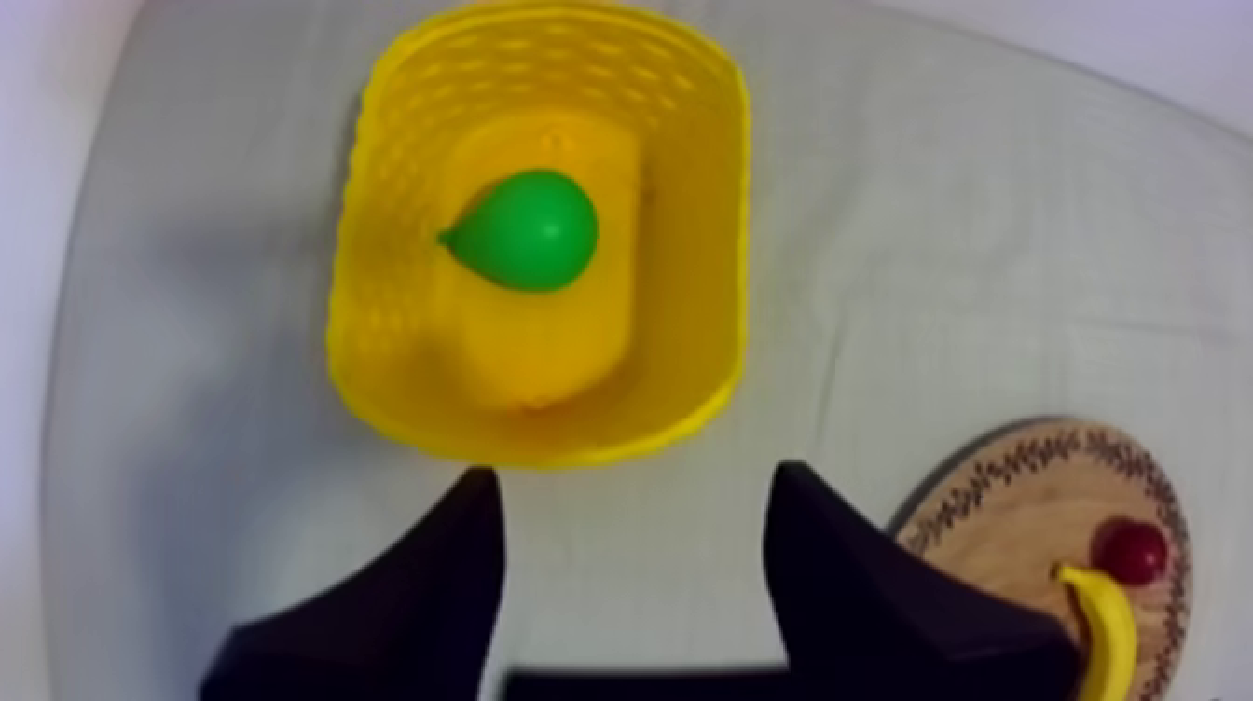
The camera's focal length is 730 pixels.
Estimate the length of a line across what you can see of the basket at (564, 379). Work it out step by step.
True span ≈ 18.8 cm
Edges: (339, 231), (744, 237)
Span in the image = sqrt((744 - 339)^2 + (237 - 231)^2) = 405 px
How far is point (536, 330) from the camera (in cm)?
42.6
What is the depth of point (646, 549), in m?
0.428
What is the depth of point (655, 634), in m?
0.422
